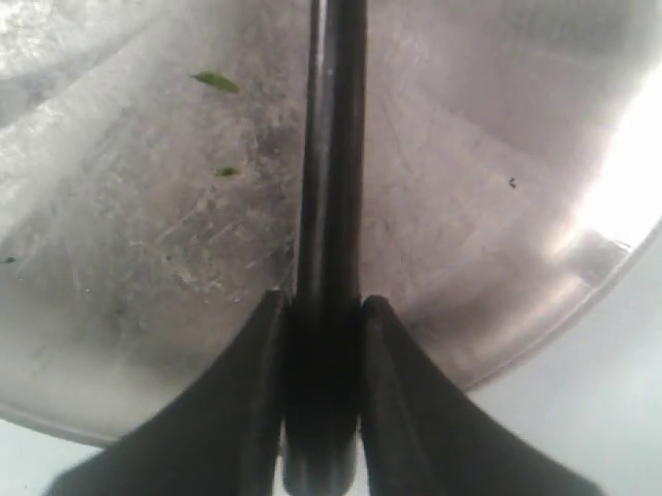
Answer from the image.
Estimate depth: the knife at pixel 334,155. Give it in centimeters. Number only. 11.6
Depth to the spot at pixel 238,116, please. Give it in centimeters. Number only. 13.2
the depth at the spot at pixel 202,248? Give it in centimeters. Number only. 13.7
How far is the spot at pixel 659,284 from me, looking through this camera? Give it in centimeters. Number only. 16.7
Estimate, in the real 3D scene, the distance from the spot at pixel 659,284 to the knife at pixel 334,155. Give it in centimeters. Number only. 12.2
Range to the spot at pixel 211,291? Give it in centimeters. Number only. 13.9
Of the spot at pixel 327,372 and the spot at pixel 141,228, which has the smaller depth? spot at pixel 327,372
